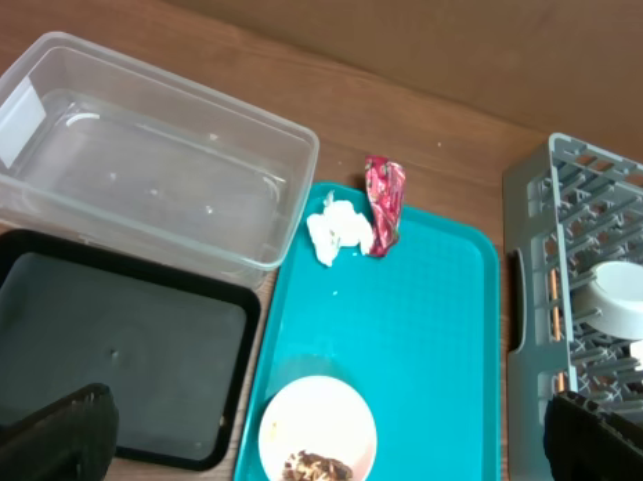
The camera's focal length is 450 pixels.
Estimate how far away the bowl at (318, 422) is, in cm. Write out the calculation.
Real size ≈ 12.1 cm
Edge pixels: (259, 436), (376, 436)
Size in the image = 376 - 259 = 117 px
Depth = focal length × real size / size in the image = 450 × 12.1 / 117 = 46.5 cm
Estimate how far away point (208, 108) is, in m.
0.516
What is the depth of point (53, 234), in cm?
46.8
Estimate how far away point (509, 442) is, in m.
0.558
